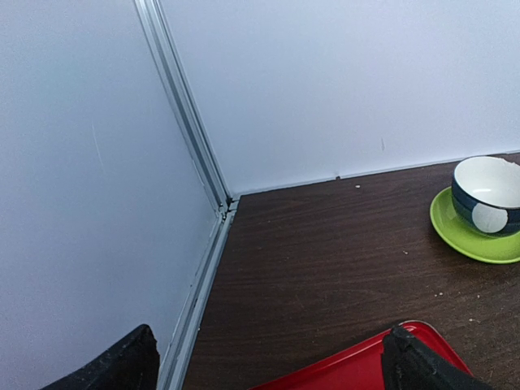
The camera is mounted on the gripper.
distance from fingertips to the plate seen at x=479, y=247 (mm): 278
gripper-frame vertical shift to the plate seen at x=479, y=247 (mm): down: 56
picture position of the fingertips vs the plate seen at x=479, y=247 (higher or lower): lower
